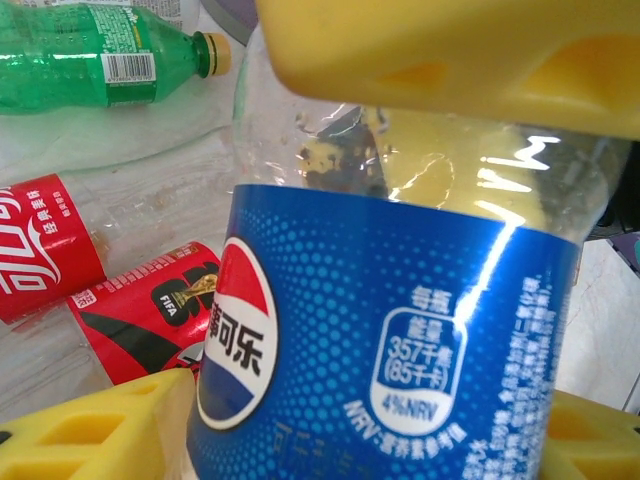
Image up/down needed from the gripper's centerline for the green bottle at (83, 55): Up.
planar gripper move to the green label at (127, 59): Left 11.6 cm, up 6.8 cm.
the green bottle at (83, 55) left-right relation to gripper: Left.
wrist-cam end effector alignment to the yellow cap at (218, 45): Left 7.1 cm, up 7.6 cm.
the red label at (50, 260) distance from fingertips: 14.6 cm.
viewer distance to the green label at (127, 59): 24.2 cm.
the green bottle at (83, 55) approach-axis distance ahead of gripper: 18.7 cm.
the yellow cap at (218, 45) forward separation from fingertips along the gripper's pointing direction: 25.6 cm.
